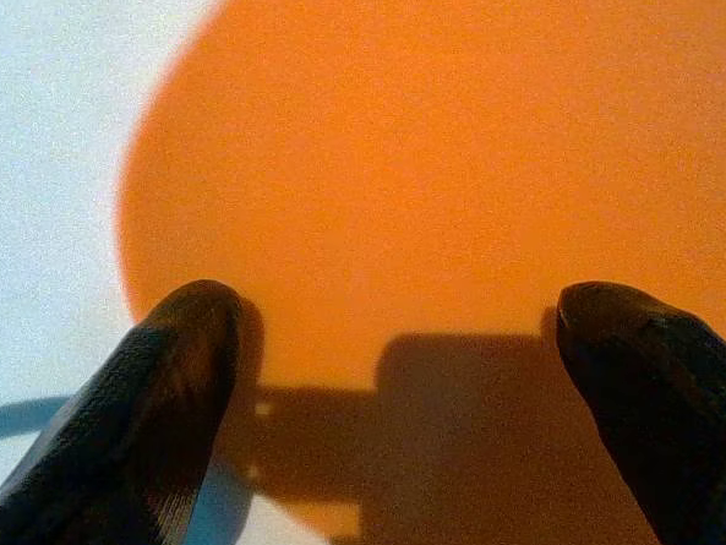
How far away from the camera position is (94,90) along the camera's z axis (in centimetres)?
12.1

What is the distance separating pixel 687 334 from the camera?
0.070 metres

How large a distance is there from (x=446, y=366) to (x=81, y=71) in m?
0.115

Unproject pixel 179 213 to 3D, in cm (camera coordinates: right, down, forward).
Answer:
(-4.2, -1.3, 11.2)

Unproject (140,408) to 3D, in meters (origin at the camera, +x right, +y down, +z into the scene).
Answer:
(-0.029, 0.017, 0.063)

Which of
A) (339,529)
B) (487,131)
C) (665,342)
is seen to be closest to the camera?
(665,342)

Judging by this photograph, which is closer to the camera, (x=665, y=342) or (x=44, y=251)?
(x=665, y=342)

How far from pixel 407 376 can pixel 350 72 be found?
0.076 m

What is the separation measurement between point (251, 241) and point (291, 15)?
0.064 m

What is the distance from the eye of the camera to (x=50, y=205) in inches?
4.27

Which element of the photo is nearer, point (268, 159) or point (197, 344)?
point (197, 344)

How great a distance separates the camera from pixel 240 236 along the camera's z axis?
4.38 inches

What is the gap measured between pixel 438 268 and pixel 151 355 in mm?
64

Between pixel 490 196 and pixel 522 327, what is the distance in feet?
0.103

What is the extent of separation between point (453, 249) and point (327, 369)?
1.54 inches

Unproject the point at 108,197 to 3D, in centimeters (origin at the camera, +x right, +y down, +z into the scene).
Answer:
(-5.8, -1.7, 11.1)

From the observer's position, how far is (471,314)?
0.109 metres

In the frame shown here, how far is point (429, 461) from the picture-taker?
0.101 meters

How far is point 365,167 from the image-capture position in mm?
118

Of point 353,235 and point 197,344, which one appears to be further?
point 353,235

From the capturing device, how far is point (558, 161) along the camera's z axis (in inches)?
4.67

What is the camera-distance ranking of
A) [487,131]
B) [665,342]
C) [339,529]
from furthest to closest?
[487,131]
[339,529]
[665,342]

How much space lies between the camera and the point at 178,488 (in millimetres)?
72
